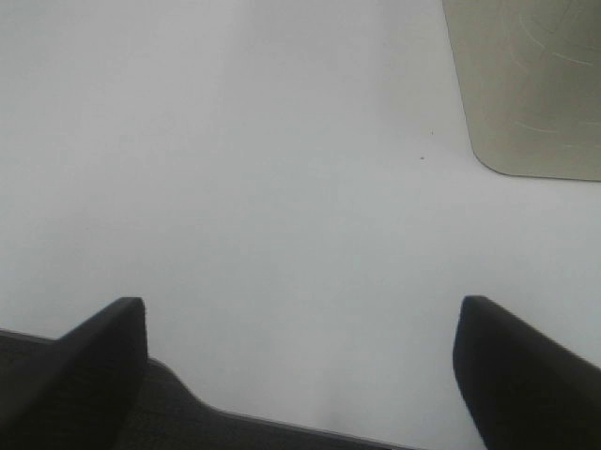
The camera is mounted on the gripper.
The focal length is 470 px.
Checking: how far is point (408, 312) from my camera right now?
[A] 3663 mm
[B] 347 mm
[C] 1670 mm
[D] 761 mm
[B]
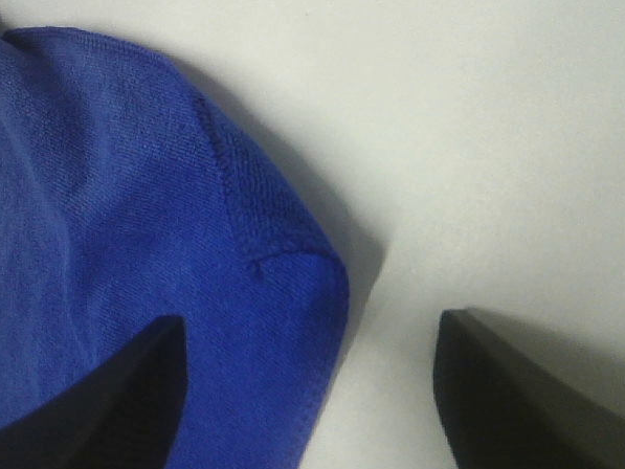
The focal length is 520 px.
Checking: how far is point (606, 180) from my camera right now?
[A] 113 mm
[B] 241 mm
[A]
